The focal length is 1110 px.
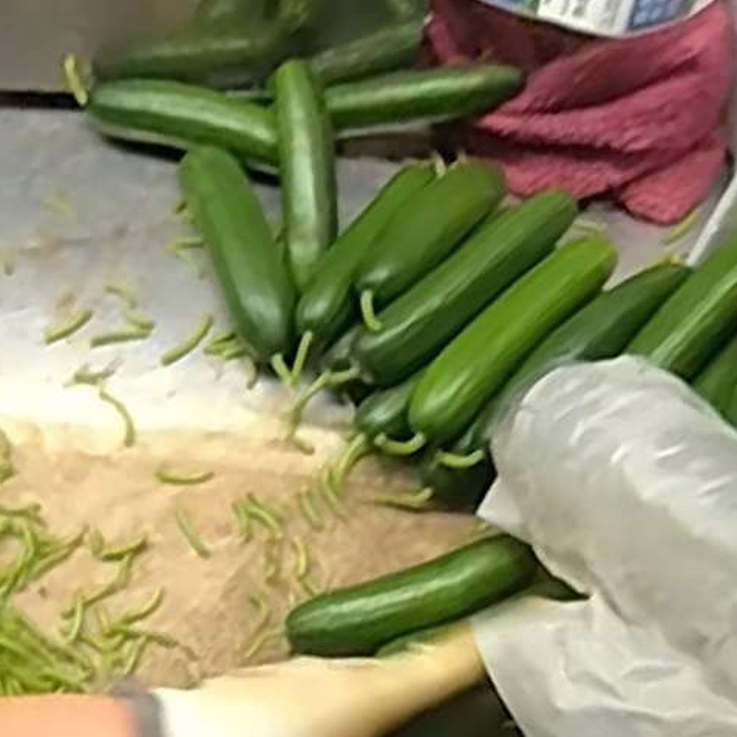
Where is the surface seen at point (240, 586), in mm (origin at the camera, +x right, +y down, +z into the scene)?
(-59, 101, 508)

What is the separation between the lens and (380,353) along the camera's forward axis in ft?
1.755

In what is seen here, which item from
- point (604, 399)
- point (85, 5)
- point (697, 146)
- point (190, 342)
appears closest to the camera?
point (604, 399)

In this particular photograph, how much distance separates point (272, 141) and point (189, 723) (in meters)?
0.358

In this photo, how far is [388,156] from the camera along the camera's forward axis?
2.241ft

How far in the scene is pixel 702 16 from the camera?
1.999 ft

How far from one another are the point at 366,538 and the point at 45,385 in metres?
0.181

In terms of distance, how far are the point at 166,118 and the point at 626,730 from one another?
0.420 metres

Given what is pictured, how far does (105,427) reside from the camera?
1.797ft

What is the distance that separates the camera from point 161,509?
525 mm

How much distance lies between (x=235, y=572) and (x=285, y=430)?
0.264 ft

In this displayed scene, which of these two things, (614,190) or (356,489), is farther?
(614,190)

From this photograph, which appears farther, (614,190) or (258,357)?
(614,190)

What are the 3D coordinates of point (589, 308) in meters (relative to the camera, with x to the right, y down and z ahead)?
(0.100, -0.026, 0.545)

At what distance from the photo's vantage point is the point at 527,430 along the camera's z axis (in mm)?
467

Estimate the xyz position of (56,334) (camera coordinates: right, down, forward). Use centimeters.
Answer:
(-16.4, -1.8, 57.7)

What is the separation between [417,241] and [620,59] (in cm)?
14.6

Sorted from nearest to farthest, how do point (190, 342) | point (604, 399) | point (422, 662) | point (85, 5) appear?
1. point (422, 662)
2. point (604, 399)
3. point (190, 342)
4. point (85, 5)

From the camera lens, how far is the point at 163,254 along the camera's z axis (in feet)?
2.014

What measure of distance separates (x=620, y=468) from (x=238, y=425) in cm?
20.9

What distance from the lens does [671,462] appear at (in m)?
0.411

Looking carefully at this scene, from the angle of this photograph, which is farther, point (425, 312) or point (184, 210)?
point (184, 210)

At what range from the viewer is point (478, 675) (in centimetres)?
40.3
